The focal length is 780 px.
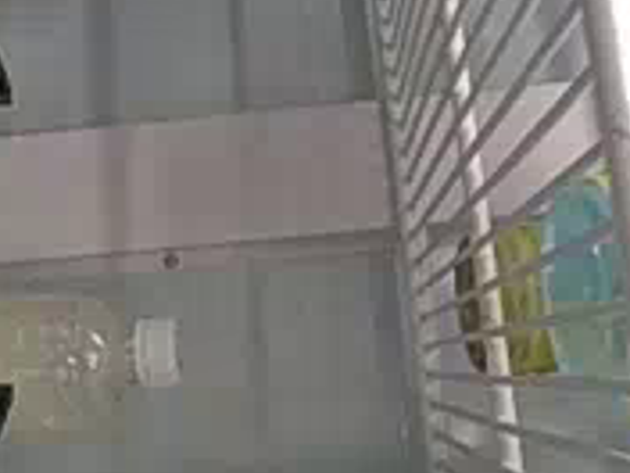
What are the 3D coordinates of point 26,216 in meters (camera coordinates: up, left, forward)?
(0.013, 0.187, 0.491)

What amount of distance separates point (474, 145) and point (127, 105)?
0.30 metres

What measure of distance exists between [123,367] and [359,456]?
8.05 inches

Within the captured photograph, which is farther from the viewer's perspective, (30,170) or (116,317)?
(30,170)

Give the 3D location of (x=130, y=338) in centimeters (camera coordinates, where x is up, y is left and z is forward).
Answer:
(-4.5, 8.2, 33.9)

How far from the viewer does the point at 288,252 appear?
50.4 centimetres

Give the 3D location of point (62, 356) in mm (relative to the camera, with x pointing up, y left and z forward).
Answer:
(-52, 109, 328)

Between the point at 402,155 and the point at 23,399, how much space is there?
265 mm

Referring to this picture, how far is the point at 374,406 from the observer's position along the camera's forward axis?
1.617ft

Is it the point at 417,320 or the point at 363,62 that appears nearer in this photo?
the point at 417,320

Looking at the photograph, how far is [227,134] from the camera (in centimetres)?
50.0

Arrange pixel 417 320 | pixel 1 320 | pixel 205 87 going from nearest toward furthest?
1. pixel 1 320
2. pixel 417 320
3. pixel 205 87

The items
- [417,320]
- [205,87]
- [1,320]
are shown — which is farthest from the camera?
[205,87]

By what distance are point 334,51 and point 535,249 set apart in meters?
0.26

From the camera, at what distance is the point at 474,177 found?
1.033 ft

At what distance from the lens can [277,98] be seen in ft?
1.72

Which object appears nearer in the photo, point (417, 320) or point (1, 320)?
point (1, 320)

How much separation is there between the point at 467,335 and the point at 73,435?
0.579 ft

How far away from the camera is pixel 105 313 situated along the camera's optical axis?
34.4cm

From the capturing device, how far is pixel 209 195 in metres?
0.49

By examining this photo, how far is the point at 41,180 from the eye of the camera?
1.624ft

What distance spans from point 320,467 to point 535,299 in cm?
22.7

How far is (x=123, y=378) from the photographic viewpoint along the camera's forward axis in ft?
1.10
